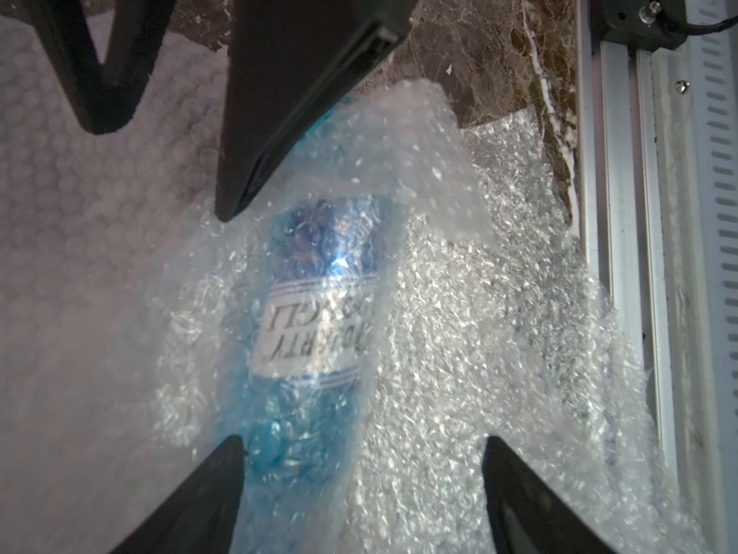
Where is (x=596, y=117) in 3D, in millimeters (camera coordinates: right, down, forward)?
(153, -100, 212)

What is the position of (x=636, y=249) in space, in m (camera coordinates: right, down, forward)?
(0.171, -0.016, 0.202)

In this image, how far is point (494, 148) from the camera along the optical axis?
193mm

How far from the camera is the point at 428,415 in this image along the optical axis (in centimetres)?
16.3

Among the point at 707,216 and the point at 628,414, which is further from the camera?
the point at 707,216

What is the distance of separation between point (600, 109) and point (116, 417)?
0.328 meters

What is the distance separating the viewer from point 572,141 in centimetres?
20.7

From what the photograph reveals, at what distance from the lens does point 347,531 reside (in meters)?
0.149

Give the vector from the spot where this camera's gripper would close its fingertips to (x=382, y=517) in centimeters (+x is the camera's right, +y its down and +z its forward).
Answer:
(0.9, 6.0, 5.7)

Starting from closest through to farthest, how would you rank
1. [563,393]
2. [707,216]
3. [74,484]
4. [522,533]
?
1. [522,533]
2. [74,484]
3. [563,393]
4. [707,216]

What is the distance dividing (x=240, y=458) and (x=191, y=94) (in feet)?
0.566

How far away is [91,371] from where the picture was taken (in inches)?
5.49

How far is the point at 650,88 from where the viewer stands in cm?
22.3

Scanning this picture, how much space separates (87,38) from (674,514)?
0.324m

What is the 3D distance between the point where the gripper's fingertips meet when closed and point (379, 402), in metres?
0.066

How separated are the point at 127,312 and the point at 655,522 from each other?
300 mm

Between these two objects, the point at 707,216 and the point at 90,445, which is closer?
the point at 90,445

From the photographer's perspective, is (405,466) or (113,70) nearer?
(113,70)

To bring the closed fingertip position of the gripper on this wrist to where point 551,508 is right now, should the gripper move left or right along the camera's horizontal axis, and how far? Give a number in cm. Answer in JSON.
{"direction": "right", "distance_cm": 4.1}

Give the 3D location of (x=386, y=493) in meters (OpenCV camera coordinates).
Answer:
(0.009, 0.101, 0.154)

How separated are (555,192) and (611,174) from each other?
0.152 feet

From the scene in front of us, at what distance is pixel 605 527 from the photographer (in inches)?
6.76

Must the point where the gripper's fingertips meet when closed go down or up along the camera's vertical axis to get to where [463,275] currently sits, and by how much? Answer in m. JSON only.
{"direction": "up", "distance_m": 0.051}

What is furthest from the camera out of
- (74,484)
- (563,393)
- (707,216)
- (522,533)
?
(707,216)

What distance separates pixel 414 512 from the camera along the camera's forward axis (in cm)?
15.5

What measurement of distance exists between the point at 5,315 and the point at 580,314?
0.972 ft

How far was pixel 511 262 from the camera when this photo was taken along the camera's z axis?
185 millimetres
